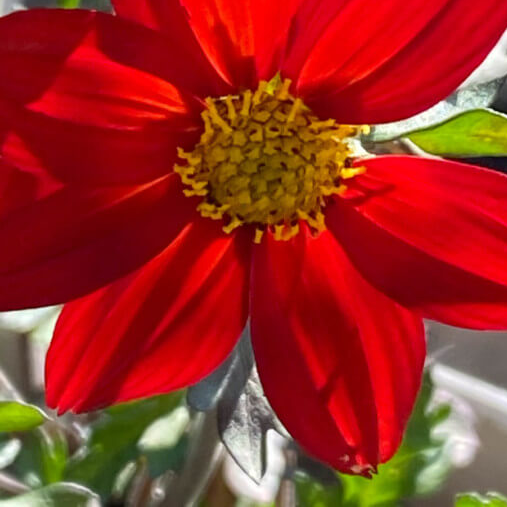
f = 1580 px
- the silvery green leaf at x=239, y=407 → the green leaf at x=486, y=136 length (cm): 3.7
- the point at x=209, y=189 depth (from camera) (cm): 15.6
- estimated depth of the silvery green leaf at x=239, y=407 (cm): 15.9
